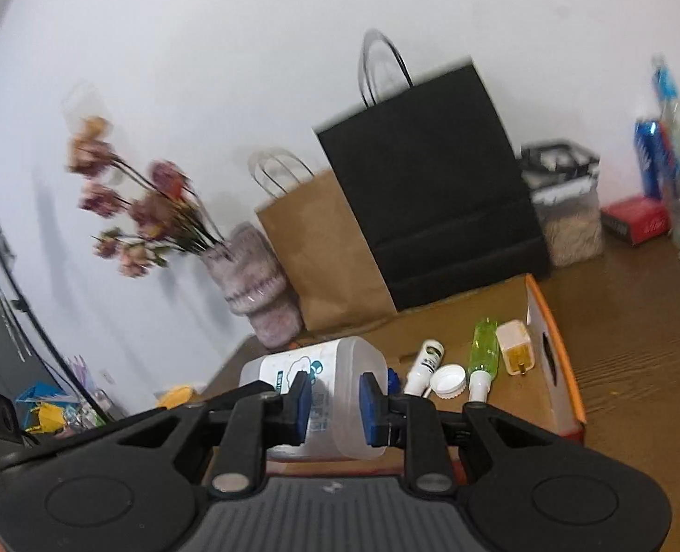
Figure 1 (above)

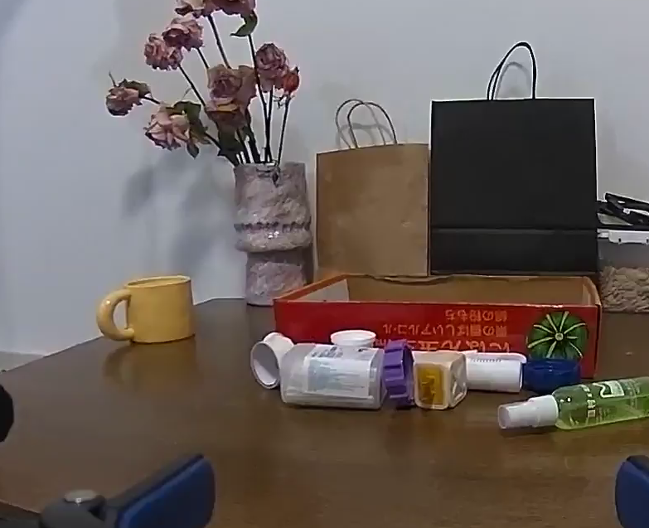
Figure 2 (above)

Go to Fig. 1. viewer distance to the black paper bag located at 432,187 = 0.458 m
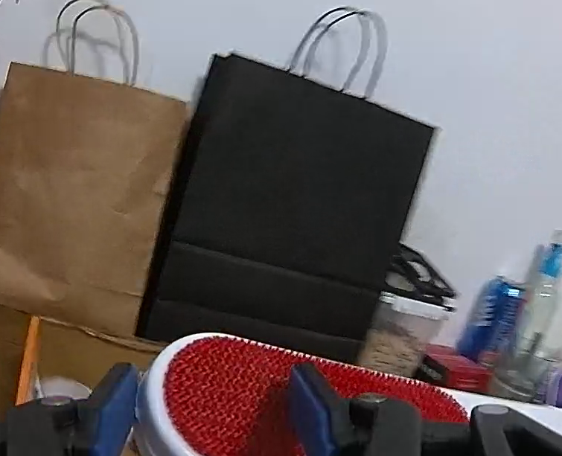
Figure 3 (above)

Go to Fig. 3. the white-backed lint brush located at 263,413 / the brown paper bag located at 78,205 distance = 0.466 m
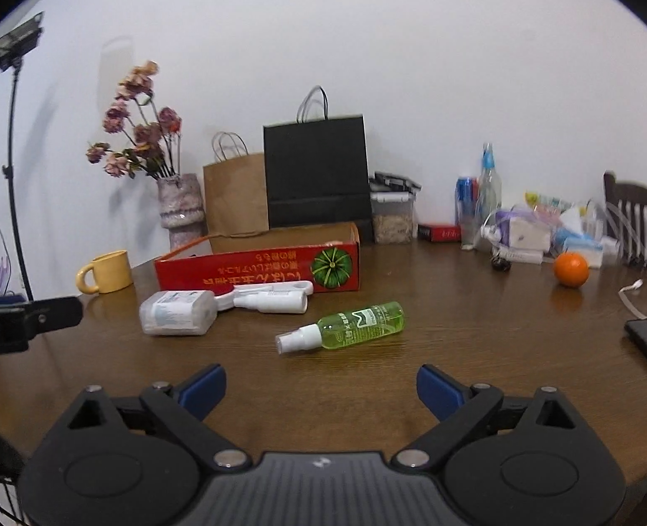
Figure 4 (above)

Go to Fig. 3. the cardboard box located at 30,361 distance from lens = 0.340 m
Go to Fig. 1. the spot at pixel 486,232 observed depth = 0.455 m
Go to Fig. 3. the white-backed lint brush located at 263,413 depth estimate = 0.146 m
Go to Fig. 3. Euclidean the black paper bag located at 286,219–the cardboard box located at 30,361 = 0.315 m
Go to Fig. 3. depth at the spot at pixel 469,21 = 0.702 m
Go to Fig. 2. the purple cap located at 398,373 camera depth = 0.485 m
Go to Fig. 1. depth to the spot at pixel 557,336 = 0.247 m
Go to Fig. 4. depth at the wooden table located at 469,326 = 0.310 m
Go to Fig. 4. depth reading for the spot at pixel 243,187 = 0.809 m
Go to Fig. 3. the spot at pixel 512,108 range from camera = 0.754 m
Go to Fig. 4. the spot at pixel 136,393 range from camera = 0.231 m
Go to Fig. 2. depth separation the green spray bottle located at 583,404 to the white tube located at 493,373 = 0.106 m
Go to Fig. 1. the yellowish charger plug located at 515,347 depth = 0.311 m
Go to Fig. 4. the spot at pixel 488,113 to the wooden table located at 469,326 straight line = 0.726 m
